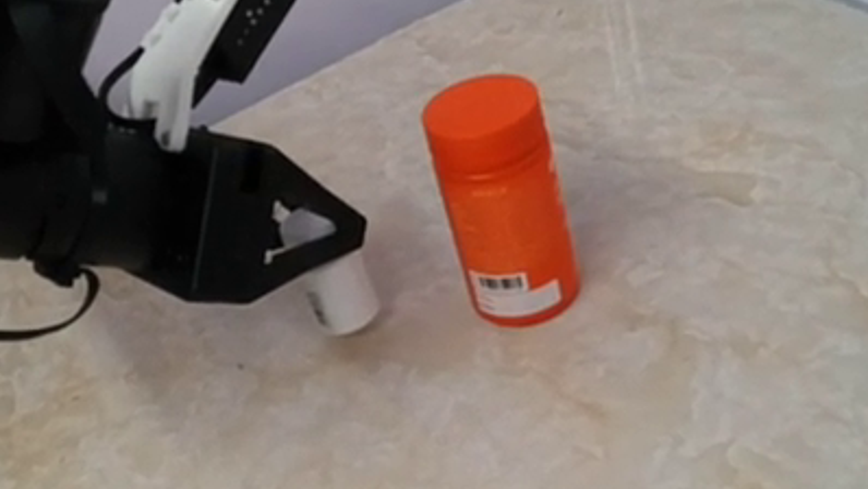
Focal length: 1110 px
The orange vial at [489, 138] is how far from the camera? approximately 45.1 cm
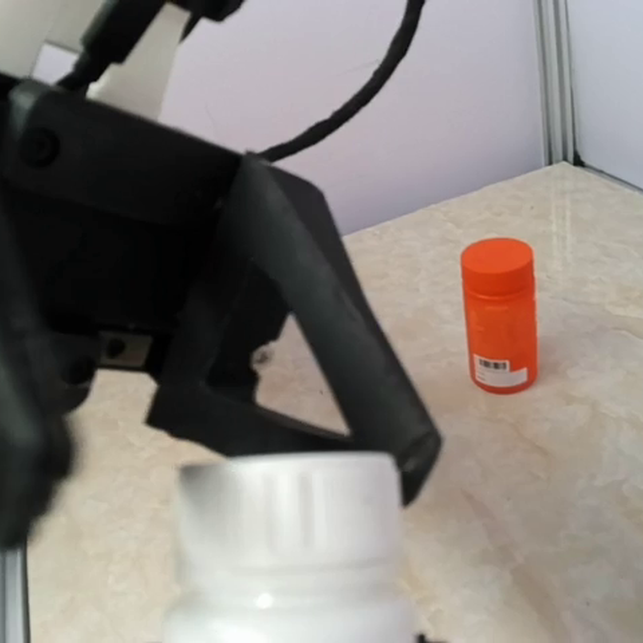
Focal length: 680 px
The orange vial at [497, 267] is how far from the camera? approximately 45.2 cm
